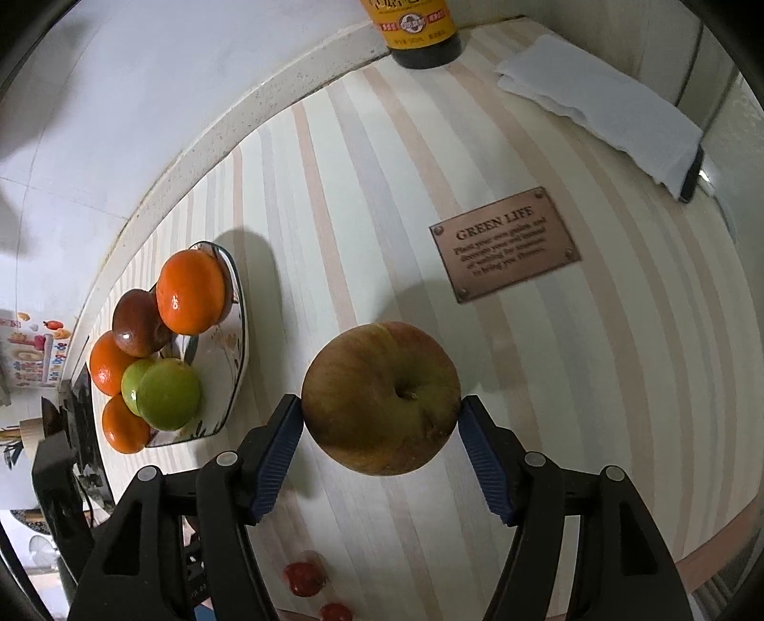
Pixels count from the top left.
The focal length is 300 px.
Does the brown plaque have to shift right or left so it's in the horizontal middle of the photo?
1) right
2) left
2
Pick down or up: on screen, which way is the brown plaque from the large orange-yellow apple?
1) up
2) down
1
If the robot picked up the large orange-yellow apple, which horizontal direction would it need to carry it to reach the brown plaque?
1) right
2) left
1
